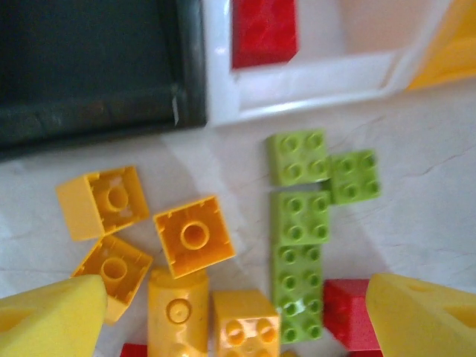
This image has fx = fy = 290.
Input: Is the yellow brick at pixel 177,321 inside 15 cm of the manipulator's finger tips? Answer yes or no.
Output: yes
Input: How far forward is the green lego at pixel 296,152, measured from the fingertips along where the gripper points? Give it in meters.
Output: 0.094 m
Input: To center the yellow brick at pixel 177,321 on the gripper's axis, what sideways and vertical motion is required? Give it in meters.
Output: 0.029 m left; 0.056 m down
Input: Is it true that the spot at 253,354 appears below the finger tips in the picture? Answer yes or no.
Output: yes
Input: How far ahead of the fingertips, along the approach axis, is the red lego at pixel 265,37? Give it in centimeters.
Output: 9.4 cm
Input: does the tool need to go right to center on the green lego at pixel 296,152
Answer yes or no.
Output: yes
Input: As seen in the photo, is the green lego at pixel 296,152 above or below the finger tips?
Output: above
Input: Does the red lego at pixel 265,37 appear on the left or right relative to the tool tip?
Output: right
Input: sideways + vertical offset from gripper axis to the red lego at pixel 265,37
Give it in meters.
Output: 0.015 m right; 0.072 m up
